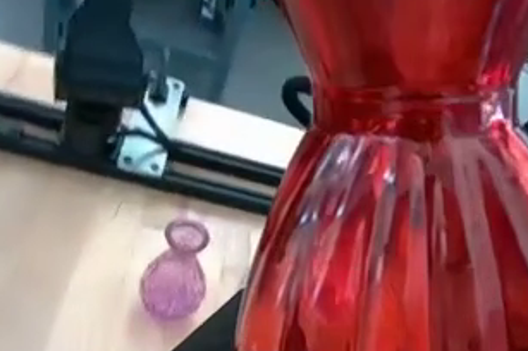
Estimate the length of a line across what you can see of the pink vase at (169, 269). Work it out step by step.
Real span ≈ 5.1 cm
Opposite edges: (146, 268), (202, 272)
Span in the image = √((202 − 146)² + (272 − 268)²) = 56 px
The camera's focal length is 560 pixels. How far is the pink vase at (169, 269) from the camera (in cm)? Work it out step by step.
Distance = focal length × real span ÷ span in the image = 560 × 5.1 ÷ 56 = 51.0 cm
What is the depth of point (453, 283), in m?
0.066
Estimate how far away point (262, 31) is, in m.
2.742
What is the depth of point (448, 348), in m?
0.065
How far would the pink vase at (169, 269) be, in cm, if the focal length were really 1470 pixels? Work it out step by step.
Distance = focal length × real span ÷ span in the image = 1470 × 5.1 ÷ 56 = 133.9 cm
